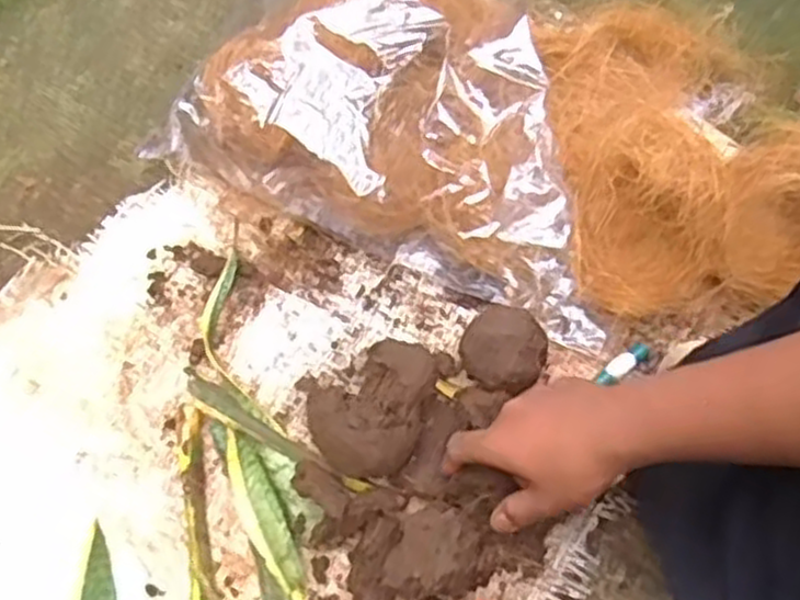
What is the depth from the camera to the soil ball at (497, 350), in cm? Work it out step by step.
Edges: (506, 305), (506, 396)
Physical span parallel to the image plane ≈ 7.2 cm
Apparent span = 396 − 305 = 91 px
Focal length ≈ 830 px
Depth = focal length × physical span / apparent span = 830 × 7.2 / 91 = 65.7 cm
